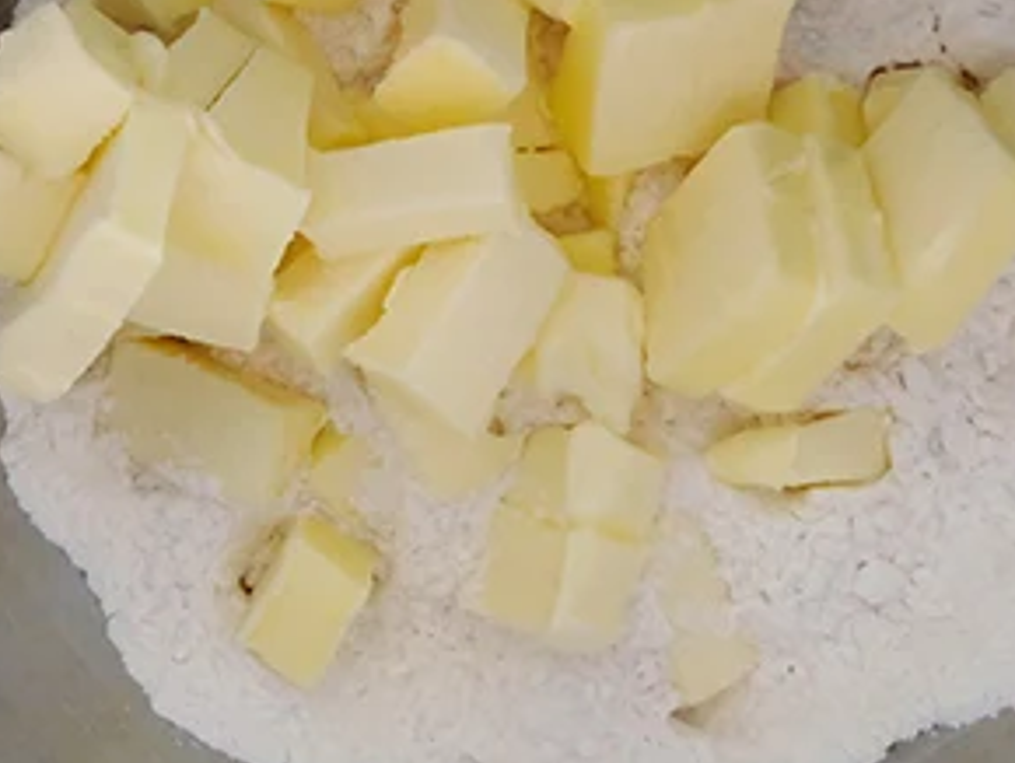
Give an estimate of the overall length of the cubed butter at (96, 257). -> 4 cm
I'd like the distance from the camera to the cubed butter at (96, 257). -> 31 cm
